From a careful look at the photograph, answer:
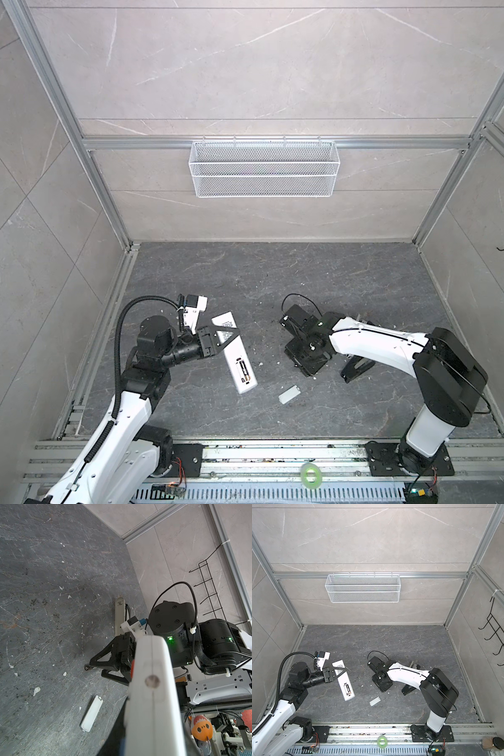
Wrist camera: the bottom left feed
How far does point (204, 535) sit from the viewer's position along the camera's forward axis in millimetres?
645

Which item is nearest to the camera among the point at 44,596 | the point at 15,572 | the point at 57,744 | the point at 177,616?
the point at 177,616

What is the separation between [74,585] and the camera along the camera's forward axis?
39.1 centimetres

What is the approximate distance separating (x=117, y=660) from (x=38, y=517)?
1.196 ft

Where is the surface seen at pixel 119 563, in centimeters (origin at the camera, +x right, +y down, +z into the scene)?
(-2.7, -29.0, 65.8)

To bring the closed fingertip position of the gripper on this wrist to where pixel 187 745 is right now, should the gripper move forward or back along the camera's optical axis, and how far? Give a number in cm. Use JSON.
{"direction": "back", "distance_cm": 3.4}

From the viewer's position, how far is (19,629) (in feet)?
0.869

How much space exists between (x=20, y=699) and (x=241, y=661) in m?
0.353

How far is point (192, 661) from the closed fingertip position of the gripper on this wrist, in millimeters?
176

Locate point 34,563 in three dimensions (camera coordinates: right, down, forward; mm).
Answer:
(-183, -128, 319)

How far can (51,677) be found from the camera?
0.284 m

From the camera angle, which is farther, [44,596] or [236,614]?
[236,614]

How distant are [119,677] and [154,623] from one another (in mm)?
164

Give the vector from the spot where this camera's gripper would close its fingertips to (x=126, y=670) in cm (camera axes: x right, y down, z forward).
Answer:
(-1.2, 2.2, 16.9)

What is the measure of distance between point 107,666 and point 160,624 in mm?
139

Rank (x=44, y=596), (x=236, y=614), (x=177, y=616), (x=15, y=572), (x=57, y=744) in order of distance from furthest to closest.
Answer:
(x=236, y=614), (x=44, y=596), (x=15, y=572), (x=57, y=744), (x=177, y=616)

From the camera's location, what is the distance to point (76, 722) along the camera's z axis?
29.6cm

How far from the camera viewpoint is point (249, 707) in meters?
0.626

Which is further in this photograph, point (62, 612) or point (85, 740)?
point (62, 612)

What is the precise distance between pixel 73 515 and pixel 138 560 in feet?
1.455

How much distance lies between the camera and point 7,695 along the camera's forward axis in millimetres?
232

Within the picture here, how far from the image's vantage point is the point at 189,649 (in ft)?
0.732

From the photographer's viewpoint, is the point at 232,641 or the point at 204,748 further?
the point at 204,748

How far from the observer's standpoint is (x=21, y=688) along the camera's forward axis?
24.6 cm

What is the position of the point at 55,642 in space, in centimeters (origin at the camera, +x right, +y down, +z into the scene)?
(-13.5, 2.2, 30.7)

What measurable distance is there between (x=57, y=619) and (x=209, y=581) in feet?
2.295

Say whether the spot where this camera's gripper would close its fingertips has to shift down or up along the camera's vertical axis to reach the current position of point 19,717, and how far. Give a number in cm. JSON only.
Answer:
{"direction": "down", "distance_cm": 6.9}
